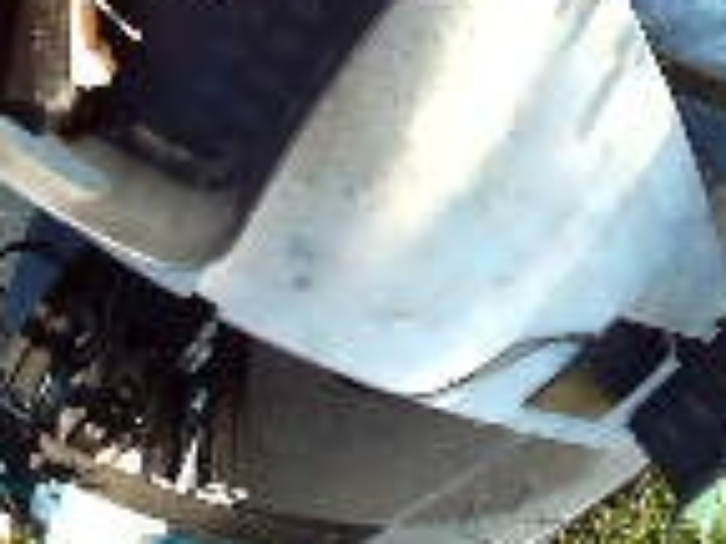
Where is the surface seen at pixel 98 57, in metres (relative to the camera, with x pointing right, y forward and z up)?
(-0.200, 0.219, 0.137)

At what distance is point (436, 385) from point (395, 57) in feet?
1.583

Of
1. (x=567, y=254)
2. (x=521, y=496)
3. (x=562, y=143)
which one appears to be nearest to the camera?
(x=562, y=143)

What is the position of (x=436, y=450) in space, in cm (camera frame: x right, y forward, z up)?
(30.9, 174.5, -84.6)

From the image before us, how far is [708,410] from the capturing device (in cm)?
71.6

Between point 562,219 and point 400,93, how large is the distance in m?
0.275

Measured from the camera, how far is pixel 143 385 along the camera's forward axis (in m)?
0.551

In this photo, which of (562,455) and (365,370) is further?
(562,455)

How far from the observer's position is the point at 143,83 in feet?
0.905

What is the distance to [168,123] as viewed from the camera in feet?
0.987

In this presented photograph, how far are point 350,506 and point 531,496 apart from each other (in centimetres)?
143.1

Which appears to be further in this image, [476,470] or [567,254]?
[476,470]

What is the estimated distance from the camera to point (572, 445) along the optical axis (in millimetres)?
2148

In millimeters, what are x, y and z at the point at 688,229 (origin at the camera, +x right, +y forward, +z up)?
(574, 531, 40)

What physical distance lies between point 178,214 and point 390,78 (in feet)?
0.690

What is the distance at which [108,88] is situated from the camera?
272 millimetres

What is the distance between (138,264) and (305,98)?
0.294m

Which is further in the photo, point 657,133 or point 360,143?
point 657,133

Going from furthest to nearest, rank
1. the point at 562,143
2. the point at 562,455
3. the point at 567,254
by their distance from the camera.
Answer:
1. the point at 562,455
2. the point at 567,254
3. the point at 562,143

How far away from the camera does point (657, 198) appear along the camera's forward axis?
1.541ft

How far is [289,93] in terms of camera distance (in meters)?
0.267

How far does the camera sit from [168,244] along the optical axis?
0.240 m

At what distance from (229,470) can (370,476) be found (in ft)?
5.098
